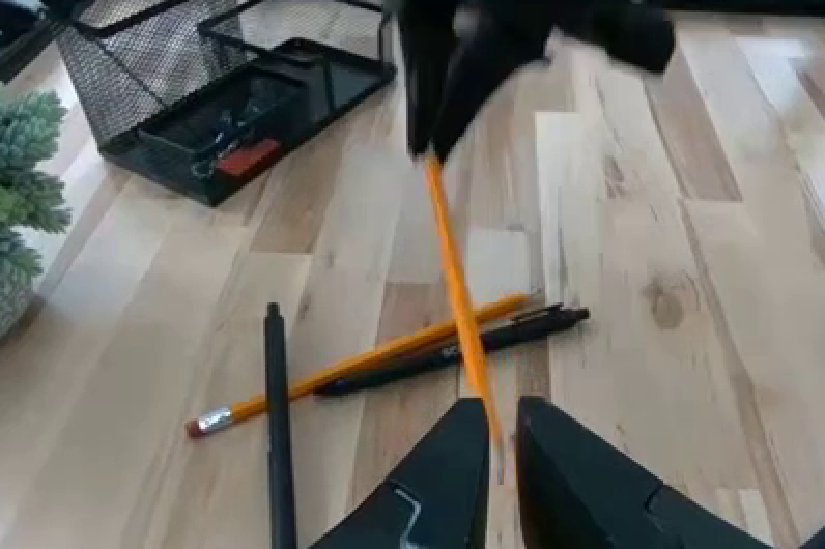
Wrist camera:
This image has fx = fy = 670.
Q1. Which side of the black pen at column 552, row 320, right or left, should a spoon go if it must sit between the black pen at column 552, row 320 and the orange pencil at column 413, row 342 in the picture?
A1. Left.

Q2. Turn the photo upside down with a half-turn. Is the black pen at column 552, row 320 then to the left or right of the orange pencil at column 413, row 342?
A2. Left.

